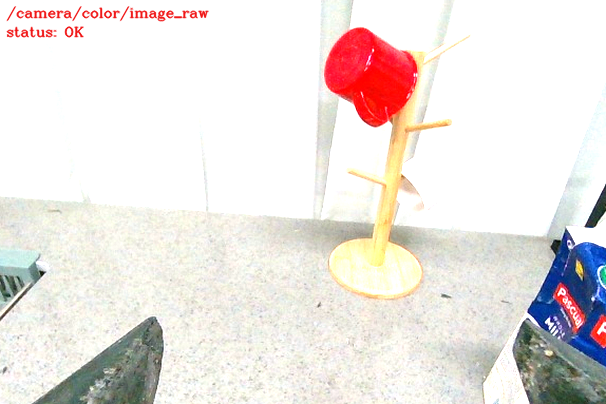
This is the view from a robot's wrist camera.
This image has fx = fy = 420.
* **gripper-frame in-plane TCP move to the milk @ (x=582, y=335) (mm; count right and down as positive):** 191, 128
